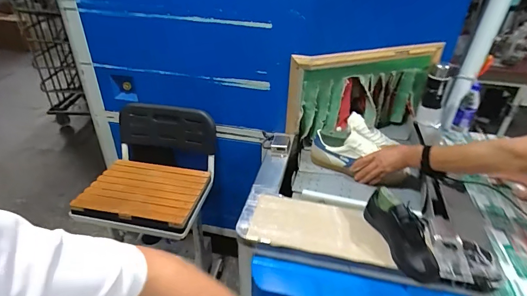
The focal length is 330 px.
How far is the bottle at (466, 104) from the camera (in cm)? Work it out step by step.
Edges: (478, 82), (458, 130)
Physical size ≈ 19.4 cm
Size in pixels = sqrt((478 - 458)^2 + (130 - 82)^2) = 52 px
Distance = focal length * physical size / size in pixels = 330 * 19.4 / 52 = 123.1 cm
